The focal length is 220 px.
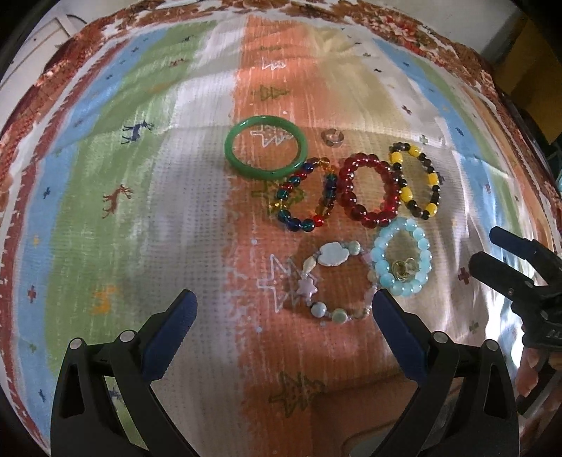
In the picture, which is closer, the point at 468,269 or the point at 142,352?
the point at 142,352

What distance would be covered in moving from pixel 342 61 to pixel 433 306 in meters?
0.36

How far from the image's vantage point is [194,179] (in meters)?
0.16

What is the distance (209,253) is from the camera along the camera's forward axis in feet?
0.46

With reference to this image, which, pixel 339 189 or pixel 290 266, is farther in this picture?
pixel 339 189

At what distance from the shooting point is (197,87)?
0.633 ft

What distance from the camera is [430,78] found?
1.086 feet

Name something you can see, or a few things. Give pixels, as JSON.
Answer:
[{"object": "pastel charm bracelet", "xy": [329, 282]}, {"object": "red bead bracelet", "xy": [369, 192]}, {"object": "yellow-and-dark bead bracelet", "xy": [416, 180]}, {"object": "small ring", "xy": [331, 137]}, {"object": "light blue bead bracelet", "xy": [402, 261]}, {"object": "green bangle", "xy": [264, 149]}]

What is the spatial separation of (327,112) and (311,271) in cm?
16.9

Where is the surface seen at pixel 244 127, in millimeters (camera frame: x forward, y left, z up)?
(183, 38, 98)

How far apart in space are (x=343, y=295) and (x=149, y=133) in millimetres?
226

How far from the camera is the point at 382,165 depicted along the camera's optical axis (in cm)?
18.8

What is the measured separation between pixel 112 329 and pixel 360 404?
0.624 feet

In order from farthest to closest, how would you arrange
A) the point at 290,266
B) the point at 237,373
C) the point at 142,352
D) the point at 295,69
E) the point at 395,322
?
1. the point at 295,69
2. the point at 290,266
3. the point at 237,373
4. the point at 395,322
5. the point at 142,352

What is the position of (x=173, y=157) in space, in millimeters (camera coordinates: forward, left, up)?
(161, 96, 64)

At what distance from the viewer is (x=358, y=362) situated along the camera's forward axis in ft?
0.43

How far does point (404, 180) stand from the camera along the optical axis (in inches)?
7.34

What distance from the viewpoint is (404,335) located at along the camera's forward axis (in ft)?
0.23
